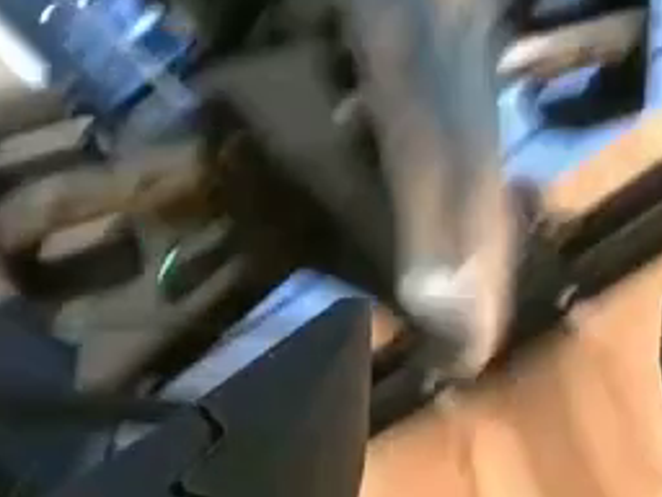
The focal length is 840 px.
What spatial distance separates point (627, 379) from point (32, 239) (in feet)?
1.211

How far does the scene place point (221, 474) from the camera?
64 millimetres

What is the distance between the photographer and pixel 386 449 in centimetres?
59.3

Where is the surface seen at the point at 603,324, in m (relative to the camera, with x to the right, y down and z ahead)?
(0.178, 0.050, 0.528)

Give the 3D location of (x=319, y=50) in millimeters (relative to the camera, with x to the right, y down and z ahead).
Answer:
(-2, -46, 195)

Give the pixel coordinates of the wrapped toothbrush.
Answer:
(412,81)

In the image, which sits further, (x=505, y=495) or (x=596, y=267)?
(x=596, y=267)

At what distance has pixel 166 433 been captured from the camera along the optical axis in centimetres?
7.2

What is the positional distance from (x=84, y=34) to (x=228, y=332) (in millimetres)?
3008

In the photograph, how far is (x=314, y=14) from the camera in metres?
0.204

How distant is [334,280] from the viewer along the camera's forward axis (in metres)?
0.195

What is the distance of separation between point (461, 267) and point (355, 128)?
0.057m

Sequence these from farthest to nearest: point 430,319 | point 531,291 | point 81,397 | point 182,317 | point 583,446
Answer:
point 182,317 → point 81,397 → point 531,291 → point 583,446 → point 430,319

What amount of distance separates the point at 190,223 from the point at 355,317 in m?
0.130

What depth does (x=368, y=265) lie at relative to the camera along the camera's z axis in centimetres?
17.4

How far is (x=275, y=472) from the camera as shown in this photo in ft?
0.219

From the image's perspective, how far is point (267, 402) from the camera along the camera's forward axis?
0.250ft

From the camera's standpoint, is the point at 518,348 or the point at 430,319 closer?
the point at 430,319
